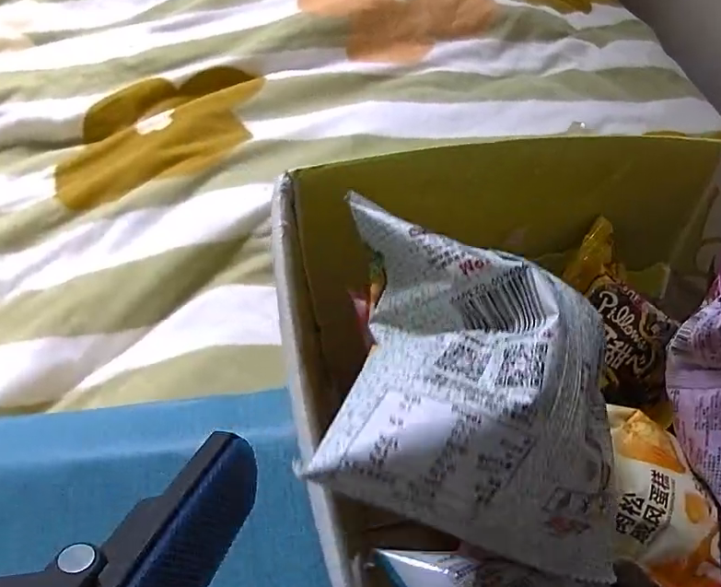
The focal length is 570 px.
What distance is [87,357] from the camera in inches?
19.11

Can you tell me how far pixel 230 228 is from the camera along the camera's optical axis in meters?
0.546

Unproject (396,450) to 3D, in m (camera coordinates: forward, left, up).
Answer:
(0.131, -0.008, -0.037)

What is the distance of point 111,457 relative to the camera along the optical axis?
282mm

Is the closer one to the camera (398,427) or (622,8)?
(398,427)

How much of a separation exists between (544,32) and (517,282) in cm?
76.3

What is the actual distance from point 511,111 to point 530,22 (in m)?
0.206

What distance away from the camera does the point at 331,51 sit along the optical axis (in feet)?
2.343

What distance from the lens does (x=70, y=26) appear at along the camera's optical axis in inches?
29.00

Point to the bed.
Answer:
(127, 103)

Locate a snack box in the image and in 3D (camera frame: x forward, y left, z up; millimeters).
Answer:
(302, 361), at (189, 20, -22)

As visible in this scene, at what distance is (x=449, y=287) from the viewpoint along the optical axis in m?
0.152

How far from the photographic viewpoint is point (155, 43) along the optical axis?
2.325ft

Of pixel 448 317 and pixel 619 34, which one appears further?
pixel 619 34

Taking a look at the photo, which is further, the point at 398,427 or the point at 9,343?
the point at 9,343

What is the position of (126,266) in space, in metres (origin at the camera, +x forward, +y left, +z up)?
(0.526, 0.233, 0.024)

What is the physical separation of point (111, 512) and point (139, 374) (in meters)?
0.217

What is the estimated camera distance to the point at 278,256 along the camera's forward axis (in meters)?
0.197

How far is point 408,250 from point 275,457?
169 millimetres
